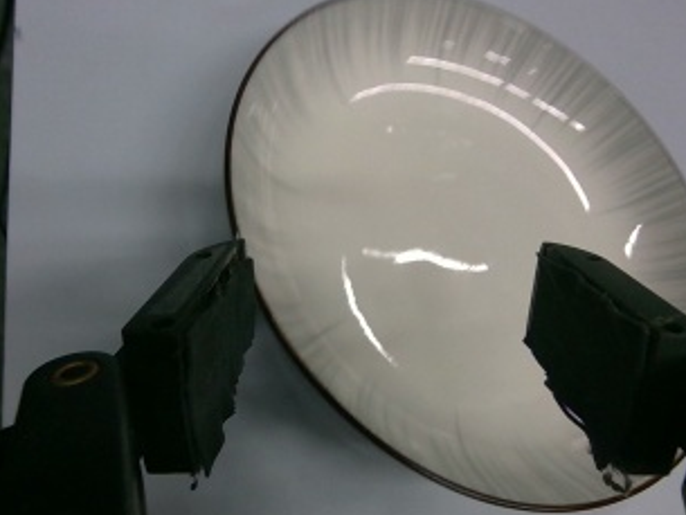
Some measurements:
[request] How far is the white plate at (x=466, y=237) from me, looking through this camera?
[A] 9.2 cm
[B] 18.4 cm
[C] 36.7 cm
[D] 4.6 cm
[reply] [B] 18.4 cm
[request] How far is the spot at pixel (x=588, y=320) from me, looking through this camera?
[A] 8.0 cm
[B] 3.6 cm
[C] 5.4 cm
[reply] [A] 8.0 cm
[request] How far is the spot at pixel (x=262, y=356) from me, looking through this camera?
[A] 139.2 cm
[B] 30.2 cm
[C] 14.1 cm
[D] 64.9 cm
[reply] [C] 14.1 cm
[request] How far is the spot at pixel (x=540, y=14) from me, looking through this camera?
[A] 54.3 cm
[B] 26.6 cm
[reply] [B] 26.6 cm
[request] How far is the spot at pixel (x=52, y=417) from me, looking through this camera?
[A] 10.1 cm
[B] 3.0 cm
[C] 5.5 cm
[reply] [C] 5.5 cm
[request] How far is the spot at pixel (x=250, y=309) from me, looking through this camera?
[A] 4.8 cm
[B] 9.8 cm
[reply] [B] 9.8 cm
